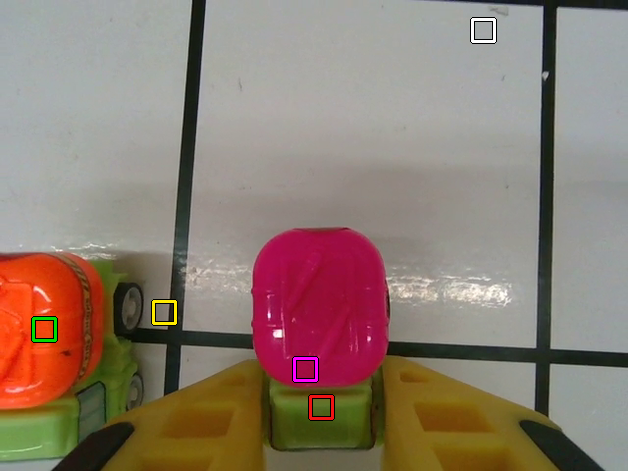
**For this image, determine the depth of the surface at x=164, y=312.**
Close to 105 millimetres.

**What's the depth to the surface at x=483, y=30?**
Close to 109 millimetres.

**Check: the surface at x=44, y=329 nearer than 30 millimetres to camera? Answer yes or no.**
No.

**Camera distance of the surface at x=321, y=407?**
Maybe 76 millimetres.

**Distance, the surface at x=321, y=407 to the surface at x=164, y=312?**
53 millimetres or so.

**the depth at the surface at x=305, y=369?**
Close to 69 millimetres.

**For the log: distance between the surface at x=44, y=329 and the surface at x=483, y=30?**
It comes to 130 millimetres.

